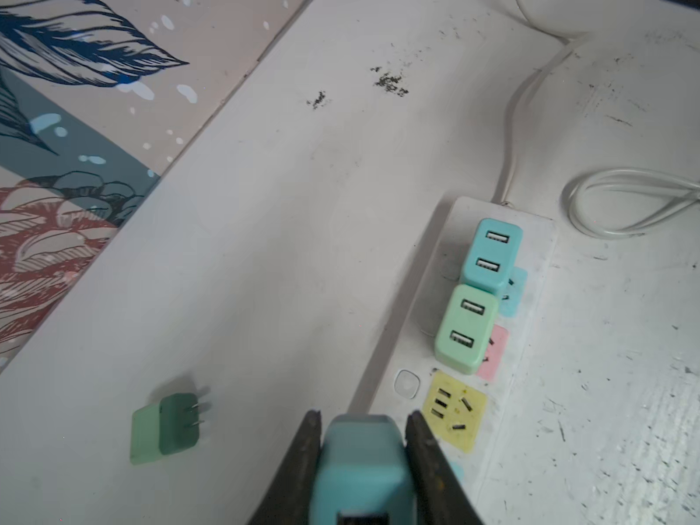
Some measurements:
Is it the case that the blue adapter at 491,257 lies farther from the camera than the loose green adapter at 163,427?
A: No
B: Yes
Answer: A: No
How far is the yellow socket at 456,412 from me, looking through this camera?
A: 4.5 in
B: 19.8 in
C: 7.3 in
D: 12.0 in
Answer: C: 7.3 in
farther from camera: the teal plug at 361,464 or the spot at pixel 451,90?
A: the spot at pixel 451,90
B: the teal plug at 361,464
Answer: A: the spot at pixel 451,90
From the camera's point of view, how much farther is the spot at pixel 299,91 than the spot at pixel 551,305?
A: 1.5 in
B: 3.2 in
C: 14.7 in
D: 6.8 in
Answer: D: 6.8 in
How far off is the mint adapter at 467,330 from whoever took this picture?
A: 6.3 in
B: 11.7 in
Answer: A: 6.3 in
the depth at the spot at pixel 546,306?
A: 4.8 in
B: 8.6 in
C: 27.3 in
D: 15.3 in
Answer: B: 8.6 in
Which one is farther, camera-wise: the spot at pixel 257,442 or the spot at pixel 655,435?
A: the spot at pixel 257,442
B: the spot at pixel 655,435
Answer: A: the spot at pixel 257,442
Report the point-to-point distance between the teal plug at 361,464 and the spot at pixel 546,306.
A: 3.7 in
B: 0.8 in
C: 1.7 in
D: 8.1 in
Answer: D: 8.1 in
